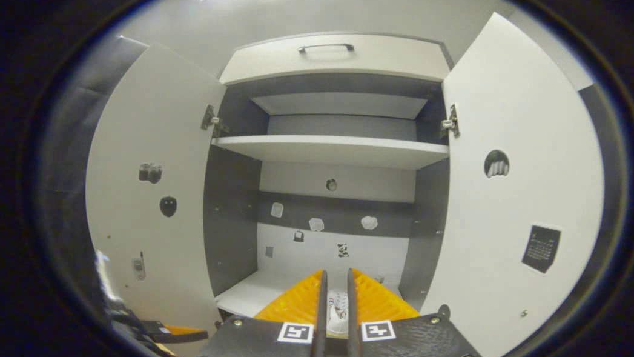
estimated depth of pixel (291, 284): 53 centimeters
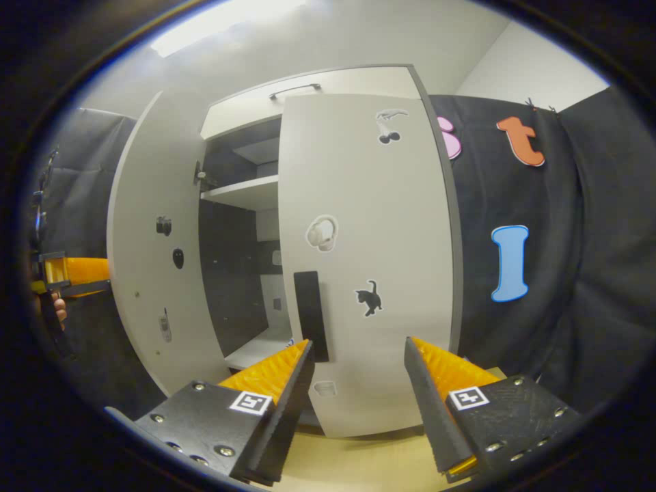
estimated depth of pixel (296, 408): 8 centimeters
